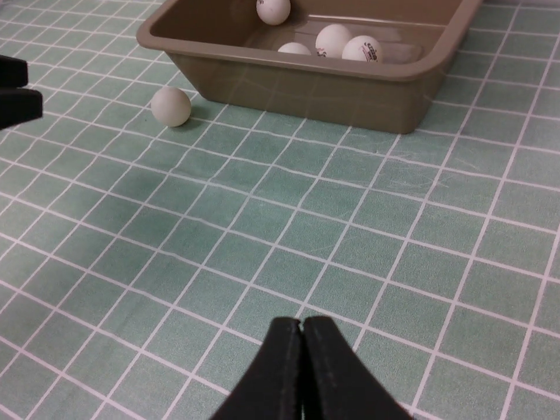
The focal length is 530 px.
I need to know which is nearer the camera, the spot at pixel (499,128) or the spot at pixel (203,137).
Answer:
spot at pixel (499,128)
is the spot at pixel (202,67) more distant from the lens than the spot at pixel (128,104)
Answer yes or no.
Answer:
no
Where along the depth axis is the spot at pixel (104,34), counting from the camera (m)? Round it.
Answer:
0.75
is the spot at pixel (181,100) further away than 1 m from cam
Answer yes or no.
Answer:
no
Tell me the distance between the camera and the spot at pixel (374,118). Give it in m. Round it.
Answer:
0.48
